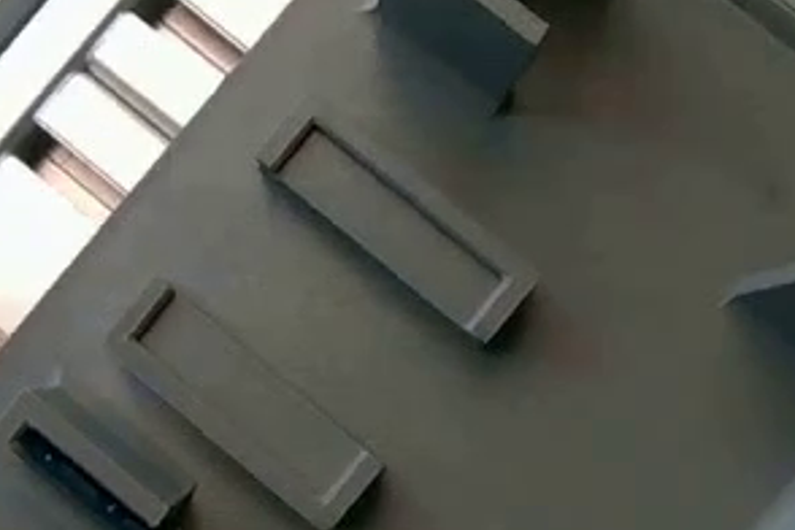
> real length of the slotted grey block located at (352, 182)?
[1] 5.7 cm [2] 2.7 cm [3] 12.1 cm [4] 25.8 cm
1
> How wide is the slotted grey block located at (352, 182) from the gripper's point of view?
1.8 cm
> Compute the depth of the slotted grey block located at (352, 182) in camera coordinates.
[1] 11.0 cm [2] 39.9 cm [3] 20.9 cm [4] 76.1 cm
3
